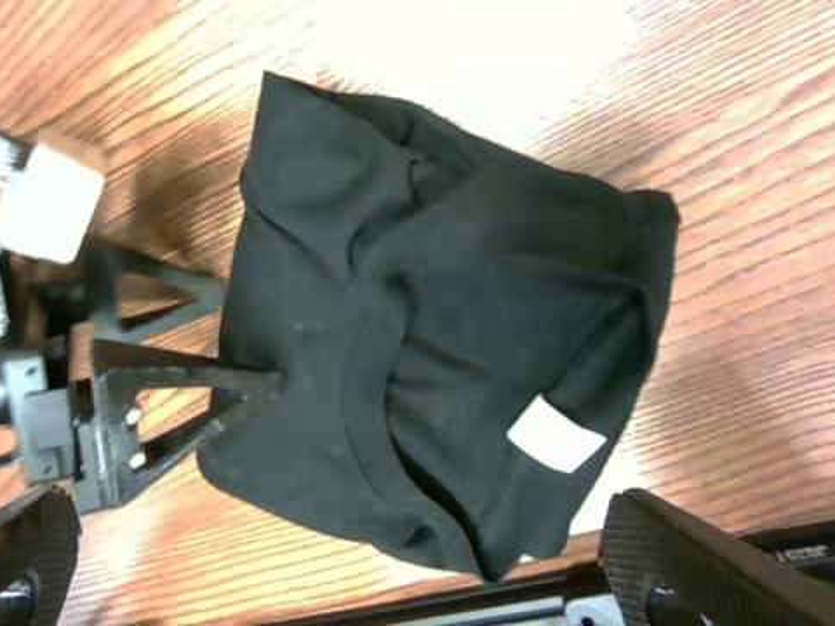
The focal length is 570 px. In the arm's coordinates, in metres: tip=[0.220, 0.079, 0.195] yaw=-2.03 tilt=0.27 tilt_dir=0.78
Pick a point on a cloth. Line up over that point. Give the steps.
Cloth: pixel (454, 270)
Where the gripper would land: (441, 261)
Error right in the picture ~ 0.007 m
Error up in the picture ~ -0.005 m
Picture right, in the arm's axes = (cos(yaw), sin(yaw)) = (cos(-2.03), sin(-2.03)) = (-0.443, -0.896)
Picture up, in the arm's axes = (-sin(yaw), cos(yaw)) = (0.896, -0.443)
Move = error right * picture right + error up * picture up = 0.007 * (-0.443, -0.896) + (-0.005) * (0.896, -0.443) = (-0.008, -0.004) m
Goal = tip + move = (0.220, 0.079) + (-0.008, -0.004) = (0.212, 0.075) m
Length of the move = sqrt((-0.008)**2 + (-0.004)**2) = 0.009 m
Already lined up (within 0.02 m)? 0.009 < 0.02, so yes
